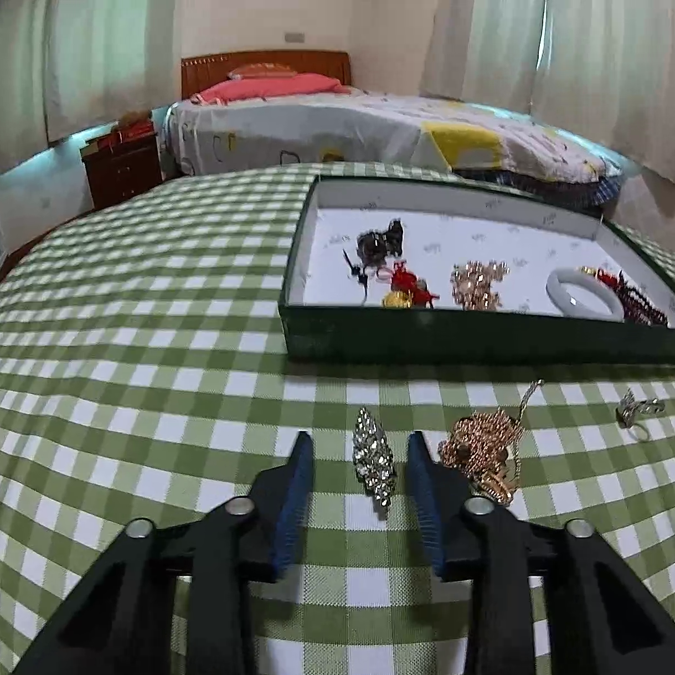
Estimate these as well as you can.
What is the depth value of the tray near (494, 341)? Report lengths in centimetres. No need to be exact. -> 16 centimetres
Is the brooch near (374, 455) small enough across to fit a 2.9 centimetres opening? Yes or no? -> yes
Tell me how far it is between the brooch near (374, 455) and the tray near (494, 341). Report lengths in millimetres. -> 82 millimetres
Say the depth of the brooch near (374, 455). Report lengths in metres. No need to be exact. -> 0.13 metres
